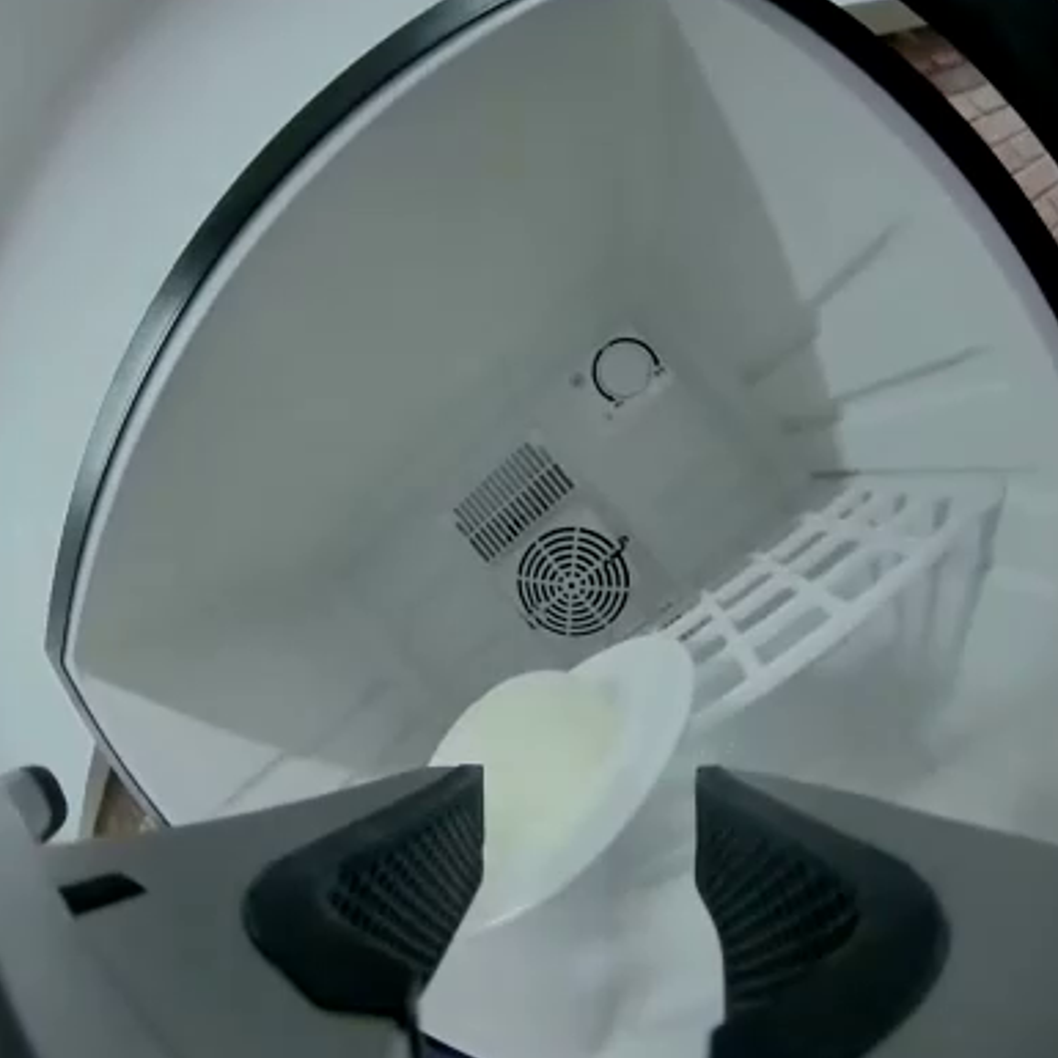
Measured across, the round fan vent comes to 3.2 in.
